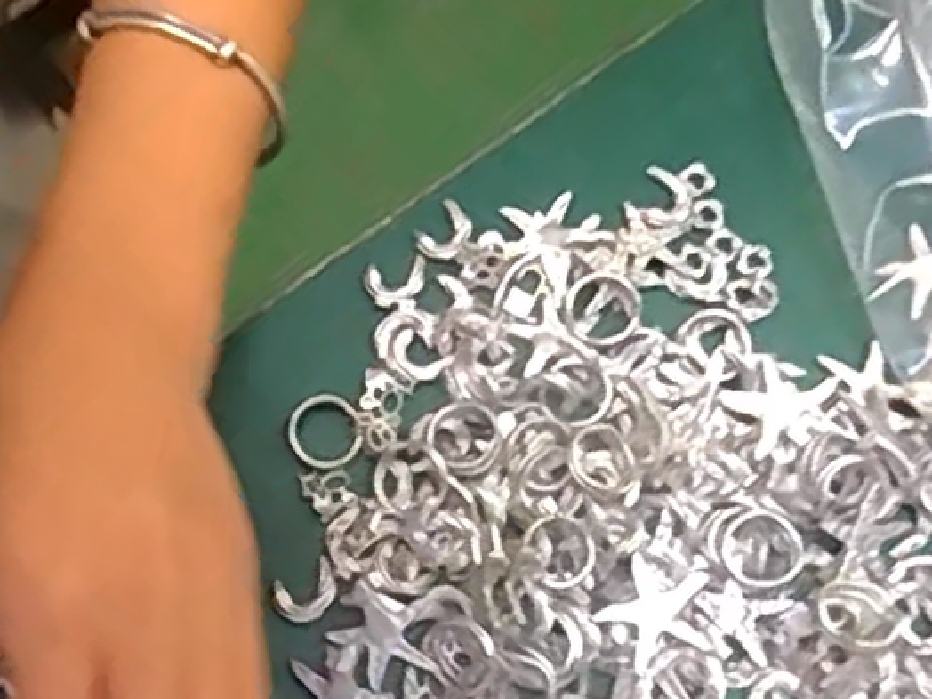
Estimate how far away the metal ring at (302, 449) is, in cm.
31.9
